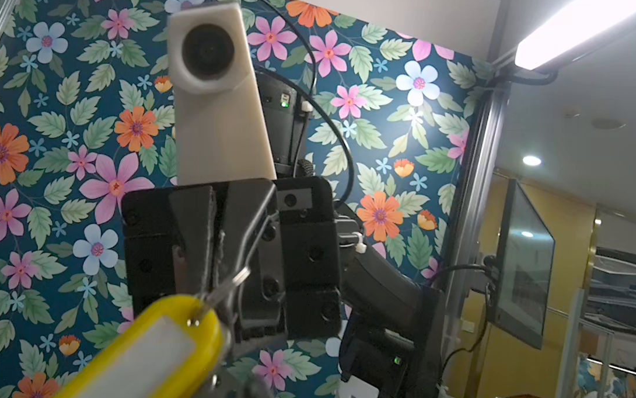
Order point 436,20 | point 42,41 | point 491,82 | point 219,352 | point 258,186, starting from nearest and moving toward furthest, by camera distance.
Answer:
point 219,352 → point 258,186 → point 42,41 → point 491,82 → point 436,20

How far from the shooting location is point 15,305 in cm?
62.1

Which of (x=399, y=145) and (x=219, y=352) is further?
(x=399, y=145)

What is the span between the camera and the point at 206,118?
0.177 metres

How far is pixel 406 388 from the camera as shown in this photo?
18.45 inches

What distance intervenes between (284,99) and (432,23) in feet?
2.743

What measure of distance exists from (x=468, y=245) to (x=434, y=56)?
13.94 inches

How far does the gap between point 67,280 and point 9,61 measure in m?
0.442

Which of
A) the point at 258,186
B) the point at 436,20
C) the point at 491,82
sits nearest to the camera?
the point at 258,186

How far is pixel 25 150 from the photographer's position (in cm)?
65.4

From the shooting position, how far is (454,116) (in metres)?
0.869

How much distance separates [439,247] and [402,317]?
15.95 inches

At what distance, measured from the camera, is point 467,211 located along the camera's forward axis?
0.825 meters

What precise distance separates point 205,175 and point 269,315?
2.71 inches

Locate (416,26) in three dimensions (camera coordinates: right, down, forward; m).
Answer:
(0.214, -0.374, 0.974)

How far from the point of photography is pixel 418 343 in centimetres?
46.7

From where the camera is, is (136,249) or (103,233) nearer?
(136,249)

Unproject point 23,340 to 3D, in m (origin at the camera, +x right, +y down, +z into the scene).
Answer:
(-0.534, 0.246, 0.619)

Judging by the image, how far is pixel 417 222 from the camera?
82.6cm

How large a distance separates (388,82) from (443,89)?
0.109 metres

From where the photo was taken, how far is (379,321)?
45.1 cm

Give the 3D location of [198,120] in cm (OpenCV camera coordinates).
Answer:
(-5.7, -3.5, 17.7)

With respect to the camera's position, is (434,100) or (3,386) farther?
(434,100)
